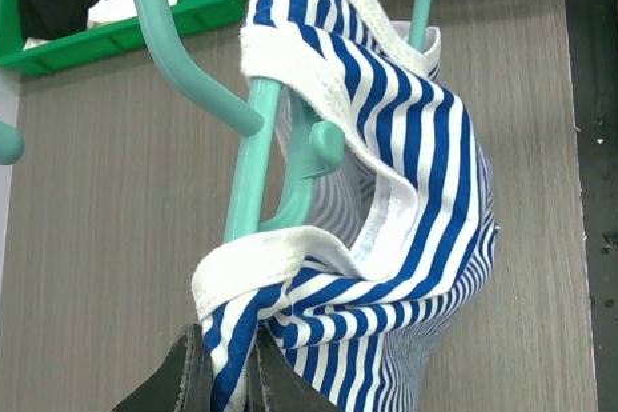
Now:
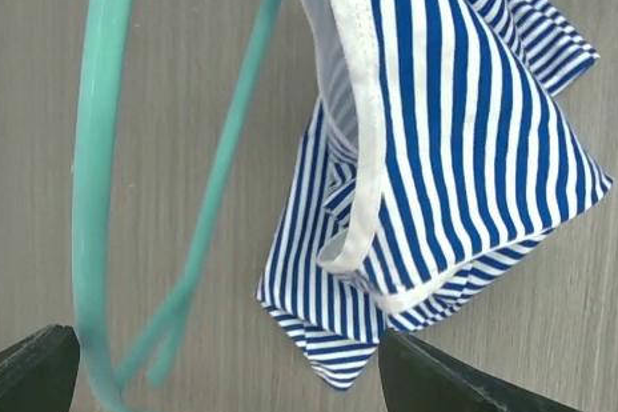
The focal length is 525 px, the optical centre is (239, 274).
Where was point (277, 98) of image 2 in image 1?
hidden
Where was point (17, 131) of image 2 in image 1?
[63, 288]
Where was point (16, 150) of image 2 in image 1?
[60, 304]
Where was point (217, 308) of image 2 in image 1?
out of view
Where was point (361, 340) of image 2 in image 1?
out of view
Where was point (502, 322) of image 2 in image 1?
out of view
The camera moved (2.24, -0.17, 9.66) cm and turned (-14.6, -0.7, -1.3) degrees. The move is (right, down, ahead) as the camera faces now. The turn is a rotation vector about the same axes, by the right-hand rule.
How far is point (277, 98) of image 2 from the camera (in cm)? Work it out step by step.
In image 1: hidden, so can't triangulate
Depth by eye ≈ 45.7 cm
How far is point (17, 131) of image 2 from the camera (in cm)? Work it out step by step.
In image 1: (63, 288)
Lens distortion: small
Without the rotation = (63, 288) rotated by (14.6, 0.7, 1.3) degrees = (67, 148)
Parallax in x = 67 - 17 = 50 px
Pixels from centre = 67 - 239 = -172 px
Depth = (focal length * move right - pixels from centre * move ahead) / parallax = (525 * 2.24 - (-172) * 9.66) / 50 = (1176 - (-1661.52)) / 50 = 2837.52 / 50 = 56.8 cm
